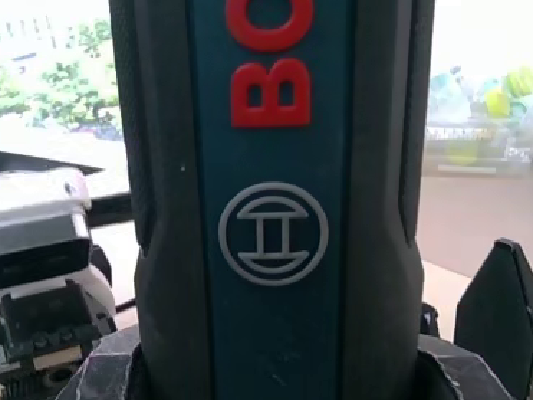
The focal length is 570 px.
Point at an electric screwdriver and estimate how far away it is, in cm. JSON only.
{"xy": [275, 55], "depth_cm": 5.8}
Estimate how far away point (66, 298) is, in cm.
22.4
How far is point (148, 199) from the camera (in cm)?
6.5
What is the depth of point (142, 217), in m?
0.067
